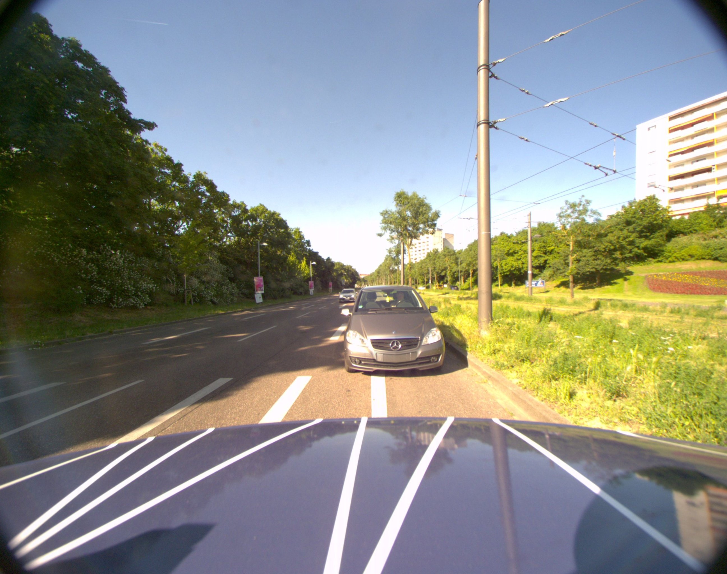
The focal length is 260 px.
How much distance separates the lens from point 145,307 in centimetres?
1601

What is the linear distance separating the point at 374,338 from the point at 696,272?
4738 cm

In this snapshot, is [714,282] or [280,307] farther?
[714,282]

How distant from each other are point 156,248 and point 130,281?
3717 mm

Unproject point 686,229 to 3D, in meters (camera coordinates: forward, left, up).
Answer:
(36.04, -45.38, 8.54)

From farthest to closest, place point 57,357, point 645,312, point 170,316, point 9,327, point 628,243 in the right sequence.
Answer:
point 628,243 > point 170,316 > point 645,312 > point 9,327 > point 57,357

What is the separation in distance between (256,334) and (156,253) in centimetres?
1574

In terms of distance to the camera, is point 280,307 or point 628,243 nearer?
point 280,307

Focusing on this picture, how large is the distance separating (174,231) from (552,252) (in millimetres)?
56867

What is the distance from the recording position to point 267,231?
2817 cm

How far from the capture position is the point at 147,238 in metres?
18.2

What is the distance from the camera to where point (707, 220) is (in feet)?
117

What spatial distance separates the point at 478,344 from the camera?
5995 mm

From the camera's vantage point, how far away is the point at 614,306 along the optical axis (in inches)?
541

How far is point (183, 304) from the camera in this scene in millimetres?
18901

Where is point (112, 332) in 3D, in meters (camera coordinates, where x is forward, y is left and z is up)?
(10.30, 10.17, -1.73)

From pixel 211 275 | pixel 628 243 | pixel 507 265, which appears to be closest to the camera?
pixel 211 275

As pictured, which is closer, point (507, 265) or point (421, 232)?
point (421, 232)

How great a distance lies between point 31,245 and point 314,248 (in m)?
50.0

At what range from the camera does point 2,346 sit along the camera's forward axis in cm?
794

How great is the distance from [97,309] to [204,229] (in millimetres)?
10458

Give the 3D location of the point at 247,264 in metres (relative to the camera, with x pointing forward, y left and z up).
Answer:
(30.91, 14.20, 3.13)

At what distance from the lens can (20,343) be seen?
8.26 metres
